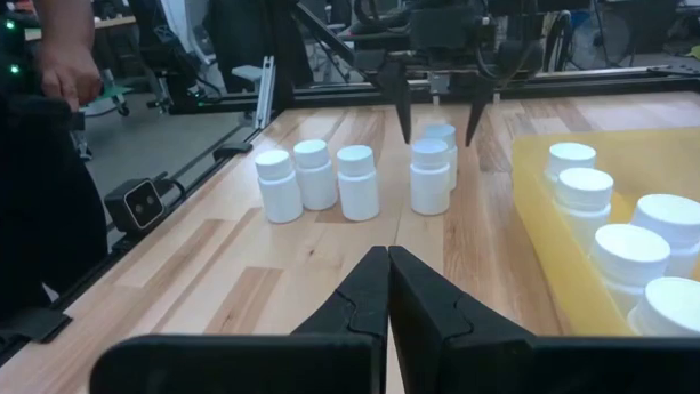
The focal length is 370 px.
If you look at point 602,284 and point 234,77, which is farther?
point 234,77

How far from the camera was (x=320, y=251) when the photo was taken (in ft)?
1.149

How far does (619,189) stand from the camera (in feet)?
1.196

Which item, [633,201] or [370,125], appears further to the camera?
[370,125]

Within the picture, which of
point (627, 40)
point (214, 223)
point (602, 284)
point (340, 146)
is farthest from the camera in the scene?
point (627, 40)

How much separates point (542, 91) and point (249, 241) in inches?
23.02

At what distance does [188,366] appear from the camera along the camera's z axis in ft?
0.117

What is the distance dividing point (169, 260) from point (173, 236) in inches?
1.79

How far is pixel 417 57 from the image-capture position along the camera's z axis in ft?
1.224

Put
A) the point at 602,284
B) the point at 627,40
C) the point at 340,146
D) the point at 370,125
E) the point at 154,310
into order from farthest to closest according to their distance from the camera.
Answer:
1. the point at 627,40
2. the point at 370,125
3. the point at 340,146
4. the point at 154,310
5. the point at 602,284

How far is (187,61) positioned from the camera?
2.587 ft

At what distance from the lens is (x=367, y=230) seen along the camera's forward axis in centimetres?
37.3

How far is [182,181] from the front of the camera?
1.727 feet

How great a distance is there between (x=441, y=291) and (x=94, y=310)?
0.347 m

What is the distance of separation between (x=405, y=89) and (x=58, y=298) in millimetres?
386

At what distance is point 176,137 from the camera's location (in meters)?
3.097

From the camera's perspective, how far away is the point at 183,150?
2839mm

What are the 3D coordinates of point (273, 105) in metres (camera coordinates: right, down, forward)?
(-0.154, -0.184, 0.747)

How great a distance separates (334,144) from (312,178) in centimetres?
19.8

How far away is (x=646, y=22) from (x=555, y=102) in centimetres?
319.1

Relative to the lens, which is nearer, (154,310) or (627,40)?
(154,310)

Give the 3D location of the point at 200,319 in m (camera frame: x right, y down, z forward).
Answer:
(-0.119, 0.097, 0.295)

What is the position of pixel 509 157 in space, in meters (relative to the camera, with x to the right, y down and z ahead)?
(0.206, -0.052, 0.474)
